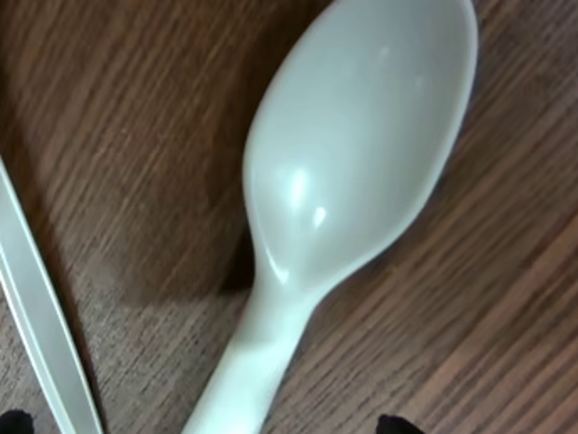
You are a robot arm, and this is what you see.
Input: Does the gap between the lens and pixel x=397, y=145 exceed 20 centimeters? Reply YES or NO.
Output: NO
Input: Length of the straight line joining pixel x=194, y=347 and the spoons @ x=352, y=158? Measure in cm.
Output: about 5.4 centimeters
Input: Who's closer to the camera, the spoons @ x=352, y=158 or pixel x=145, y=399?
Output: the spoons @ x=352, y=158
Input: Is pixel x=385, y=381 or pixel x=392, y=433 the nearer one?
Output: pixel x=392, y=433
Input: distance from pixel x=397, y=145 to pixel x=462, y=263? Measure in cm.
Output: about 3.1 centimeters
